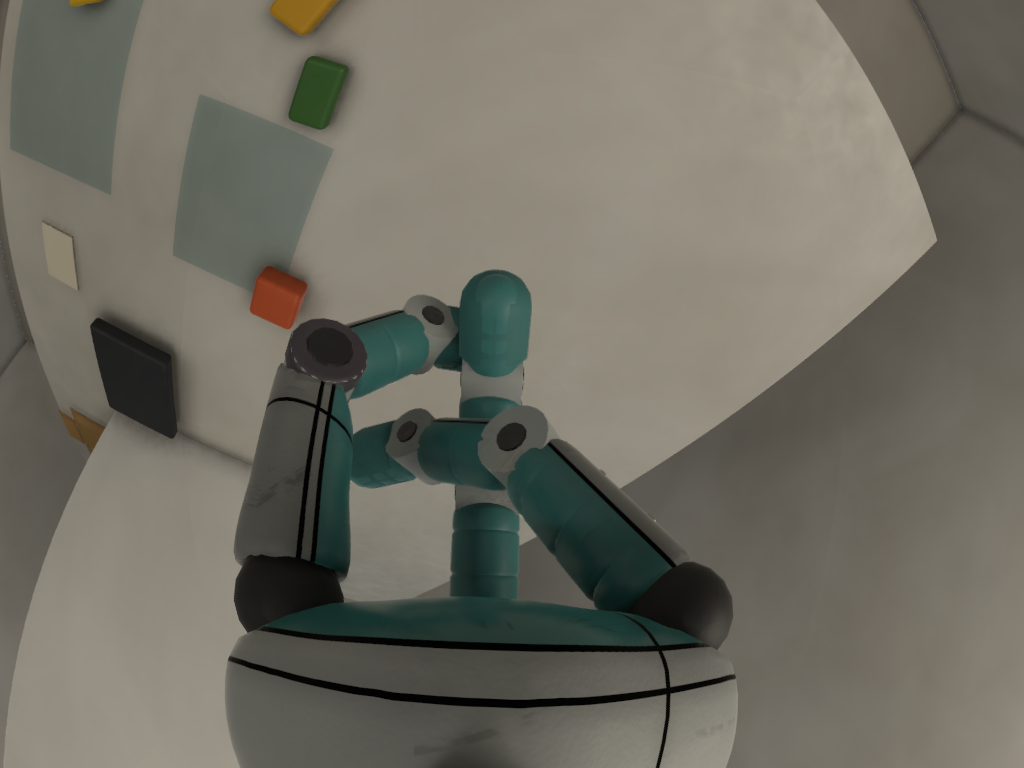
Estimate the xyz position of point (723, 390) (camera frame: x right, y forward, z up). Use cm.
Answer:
(26.4, 48.3, -0.8)

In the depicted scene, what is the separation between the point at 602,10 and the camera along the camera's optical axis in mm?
204

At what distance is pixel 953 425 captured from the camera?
588mm

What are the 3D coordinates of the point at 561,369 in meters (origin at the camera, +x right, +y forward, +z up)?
(0.054, 0.457, 0.016)

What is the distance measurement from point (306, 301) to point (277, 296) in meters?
0.041

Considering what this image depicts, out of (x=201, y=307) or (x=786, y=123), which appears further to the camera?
(x=201, y=307)

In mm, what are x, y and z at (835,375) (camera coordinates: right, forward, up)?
(907, 941, 24)

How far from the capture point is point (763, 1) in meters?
0.178

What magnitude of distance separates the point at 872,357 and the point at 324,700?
129.0 centimetres

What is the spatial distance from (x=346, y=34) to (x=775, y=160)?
0.352 meters

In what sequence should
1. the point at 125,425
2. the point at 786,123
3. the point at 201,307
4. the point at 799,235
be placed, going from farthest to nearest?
1. the point at 125,425
2. the point at 201,307
3. the point at 799,235
4. the point at 786,123

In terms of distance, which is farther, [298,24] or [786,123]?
[786,123]

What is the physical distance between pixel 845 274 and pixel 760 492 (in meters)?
0.878

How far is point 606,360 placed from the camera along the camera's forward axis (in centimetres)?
44.7

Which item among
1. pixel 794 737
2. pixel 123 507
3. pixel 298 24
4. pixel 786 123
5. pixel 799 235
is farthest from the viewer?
pixel 794 737

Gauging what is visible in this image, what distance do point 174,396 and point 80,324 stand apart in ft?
0.651

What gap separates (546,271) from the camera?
368 millimetres

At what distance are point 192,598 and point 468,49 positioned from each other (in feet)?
2.386

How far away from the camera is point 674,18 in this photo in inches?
7.97

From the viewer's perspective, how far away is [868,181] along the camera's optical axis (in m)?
0.269

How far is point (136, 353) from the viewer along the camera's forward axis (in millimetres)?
384

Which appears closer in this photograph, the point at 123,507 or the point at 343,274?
the point at 343,274

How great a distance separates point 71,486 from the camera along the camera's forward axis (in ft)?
3.930
